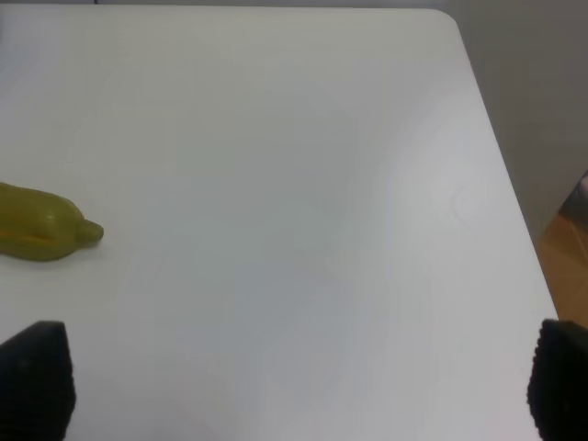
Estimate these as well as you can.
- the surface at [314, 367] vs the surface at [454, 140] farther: the surface at [454, 140]
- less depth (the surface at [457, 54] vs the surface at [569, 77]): the surface at [457, 54]
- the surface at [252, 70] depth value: 0.604 metres
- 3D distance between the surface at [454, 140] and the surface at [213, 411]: 0.335 metres
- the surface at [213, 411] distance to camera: 0.373 metres
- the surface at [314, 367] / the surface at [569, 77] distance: 0.618 metres
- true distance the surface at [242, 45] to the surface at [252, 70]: 0.046 metres
